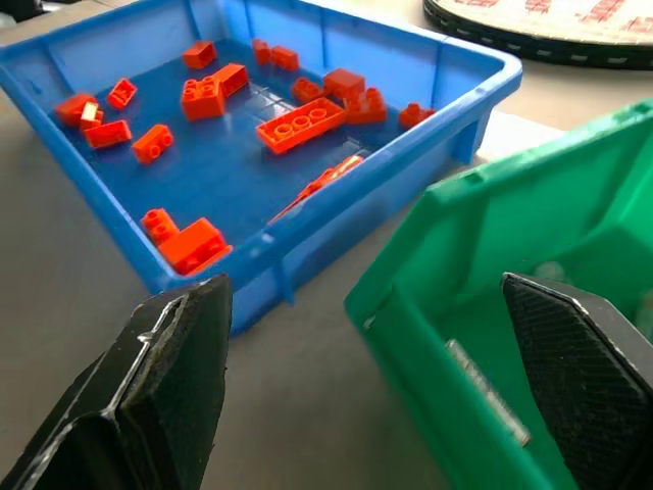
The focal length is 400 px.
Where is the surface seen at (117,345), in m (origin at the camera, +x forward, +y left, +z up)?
(0.066, 0.034, -0.016)

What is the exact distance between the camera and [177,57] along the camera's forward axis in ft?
1.362

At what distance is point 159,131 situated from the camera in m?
0.298

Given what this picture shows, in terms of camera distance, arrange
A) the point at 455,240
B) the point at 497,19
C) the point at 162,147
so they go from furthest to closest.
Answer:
the point at 497,19 > the point at 162,147 > the point at 455,240

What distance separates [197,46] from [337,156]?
0.226 meters

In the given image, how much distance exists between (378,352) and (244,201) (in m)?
0.141

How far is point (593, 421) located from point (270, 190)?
0.219 metres

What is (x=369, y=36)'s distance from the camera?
28.8 centimetres

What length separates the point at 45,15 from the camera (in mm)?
581

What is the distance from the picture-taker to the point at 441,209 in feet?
0.469

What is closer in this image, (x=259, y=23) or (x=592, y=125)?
(x=592, y=125)

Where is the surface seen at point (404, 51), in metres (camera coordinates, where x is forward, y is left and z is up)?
(0.271, -0.056, 0.133)

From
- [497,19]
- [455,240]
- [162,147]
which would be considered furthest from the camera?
[497,19]

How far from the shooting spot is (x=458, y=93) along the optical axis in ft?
0.835

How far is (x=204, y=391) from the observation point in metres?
0.074

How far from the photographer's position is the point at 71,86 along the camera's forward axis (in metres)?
0.369

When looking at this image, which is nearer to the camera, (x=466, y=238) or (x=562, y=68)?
(x=466, y=238)

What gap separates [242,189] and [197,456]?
0.694 feet

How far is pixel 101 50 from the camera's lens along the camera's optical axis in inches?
14.65

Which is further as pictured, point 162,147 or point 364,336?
point 162,147

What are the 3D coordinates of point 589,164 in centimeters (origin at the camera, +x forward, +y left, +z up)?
(16.7, -11.2, 3.4)

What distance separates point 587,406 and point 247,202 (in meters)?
0.216

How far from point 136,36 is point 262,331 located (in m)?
0.347
